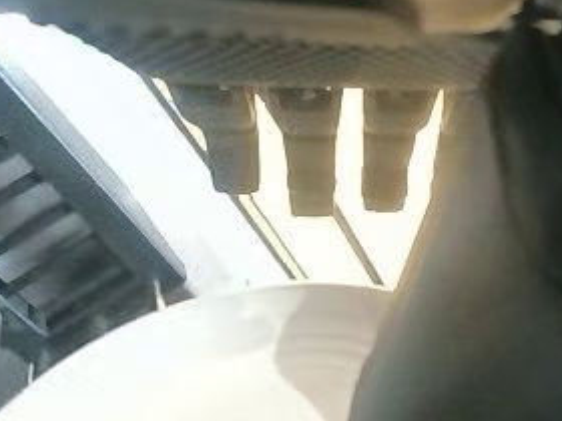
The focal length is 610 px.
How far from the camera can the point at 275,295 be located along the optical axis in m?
0.246

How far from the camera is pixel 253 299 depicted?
248 mm

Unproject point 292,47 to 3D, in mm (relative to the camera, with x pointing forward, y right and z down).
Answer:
(73, 2, -19)

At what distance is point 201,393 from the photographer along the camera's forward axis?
244mm

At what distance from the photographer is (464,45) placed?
6.6 cm

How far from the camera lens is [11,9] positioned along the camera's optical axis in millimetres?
70

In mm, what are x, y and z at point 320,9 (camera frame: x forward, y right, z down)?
(63, 4, -20)

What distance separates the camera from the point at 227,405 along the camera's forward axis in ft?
0.793

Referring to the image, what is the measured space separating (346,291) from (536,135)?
0.599 ft

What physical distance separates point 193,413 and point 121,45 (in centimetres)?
19.2

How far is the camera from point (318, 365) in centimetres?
23.6

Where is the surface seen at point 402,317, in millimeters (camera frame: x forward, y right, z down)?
(65, 13, 12)

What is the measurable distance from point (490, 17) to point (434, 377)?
0.037 m

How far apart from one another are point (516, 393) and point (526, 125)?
0.025 m

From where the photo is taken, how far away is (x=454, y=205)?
0.058 m

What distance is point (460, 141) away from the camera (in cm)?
6.0
